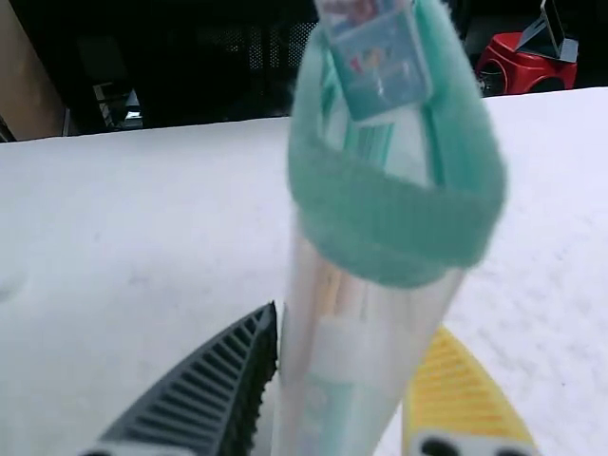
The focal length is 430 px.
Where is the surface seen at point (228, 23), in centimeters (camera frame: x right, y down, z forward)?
(-9.2, -24.9, 52.4)

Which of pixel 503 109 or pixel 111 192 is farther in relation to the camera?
pixel 503 109

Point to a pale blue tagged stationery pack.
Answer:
[370,48]

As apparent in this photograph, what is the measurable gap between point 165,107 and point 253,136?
0.240 metres

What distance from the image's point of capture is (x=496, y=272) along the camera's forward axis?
329mm

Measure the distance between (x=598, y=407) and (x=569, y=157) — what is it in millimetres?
286

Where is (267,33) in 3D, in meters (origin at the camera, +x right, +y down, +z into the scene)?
(-0.047, -0.249, 0.550)

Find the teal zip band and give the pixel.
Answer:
(389, 218)

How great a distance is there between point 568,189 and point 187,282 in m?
0.358

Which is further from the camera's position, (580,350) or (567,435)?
(580,350)

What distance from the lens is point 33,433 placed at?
23.2 cm

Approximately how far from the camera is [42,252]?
0.328m

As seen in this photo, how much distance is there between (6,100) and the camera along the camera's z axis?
0.907 metres

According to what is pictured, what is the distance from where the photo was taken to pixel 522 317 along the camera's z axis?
0.299m

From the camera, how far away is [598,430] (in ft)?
0.793

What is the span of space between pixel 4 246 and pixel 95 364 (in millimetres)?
142

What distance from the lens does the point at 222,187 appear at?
1.292ft

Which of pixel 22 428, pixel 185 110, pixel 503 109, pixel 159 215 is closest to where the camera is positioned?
pixel 22 428

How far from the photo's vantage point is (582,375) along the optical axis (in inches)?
10.53
